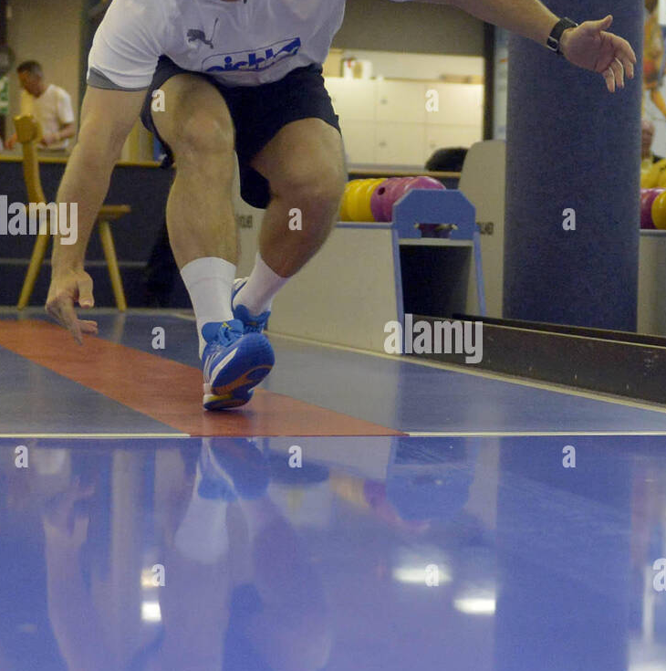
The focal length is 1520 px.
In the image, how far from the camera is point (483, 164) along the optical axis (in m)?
6.79

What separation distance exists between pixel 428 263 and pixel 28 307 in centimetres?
307

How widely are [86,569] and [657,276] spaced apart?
4291 millimetres

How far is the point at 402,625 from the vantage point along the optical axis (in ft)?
5.52

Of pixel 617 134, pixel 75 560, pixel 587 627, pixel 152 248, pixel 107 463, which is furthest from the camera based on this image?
pixel 152 248

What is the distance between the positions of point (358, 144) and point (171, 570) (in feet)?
58.2

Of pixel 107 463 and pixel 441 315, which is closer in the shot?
pixel 107 463

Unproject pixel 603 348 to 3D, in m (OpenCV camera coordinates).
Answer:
(0.79, 0.04, 4.39)

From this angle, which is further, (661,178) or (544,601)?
(661,178)

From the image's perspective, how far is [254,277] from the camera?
12.3ft

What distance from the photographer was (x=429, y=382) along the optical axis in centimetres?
458

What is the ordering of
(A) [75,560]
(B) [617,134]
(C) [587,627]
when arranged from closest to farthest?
1. (C) [587,627]
2. (A) [75,560]
3. (B) [617,134]

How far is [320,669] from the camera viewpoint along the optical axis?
4.95 feet

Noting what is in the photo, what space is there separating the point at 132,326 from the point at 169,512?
4706mm

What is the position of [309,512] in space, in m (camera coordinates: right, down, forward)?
(-0.04, 0.27, 2.36)

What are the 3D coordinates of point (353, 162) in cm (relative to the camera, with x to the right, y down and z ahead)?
(24, -202, 1789)

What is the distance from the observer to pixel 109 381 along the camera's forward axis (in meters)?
4.32

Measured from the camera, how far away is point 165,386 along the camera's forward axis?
420cm

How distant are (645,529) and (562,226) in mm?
3260

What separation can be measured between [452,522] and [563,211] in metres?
3.26

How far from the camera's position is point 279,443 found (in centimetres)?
311

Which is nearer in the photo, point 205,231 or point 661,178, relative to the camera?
point 205,231

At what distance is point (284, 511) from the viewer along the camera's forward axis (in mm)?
2358
